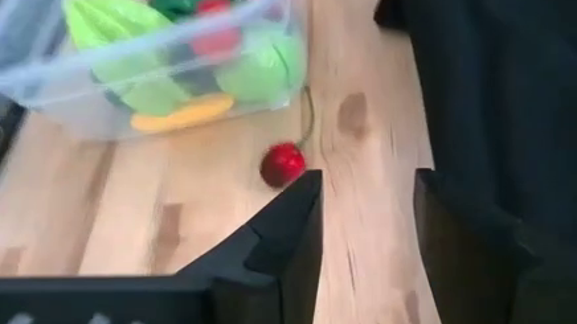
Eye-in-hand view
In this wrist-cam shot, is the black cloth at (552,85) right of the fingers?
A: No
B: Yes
B

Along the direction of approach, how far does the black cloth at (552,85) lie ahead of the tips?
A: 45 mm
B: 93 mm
B

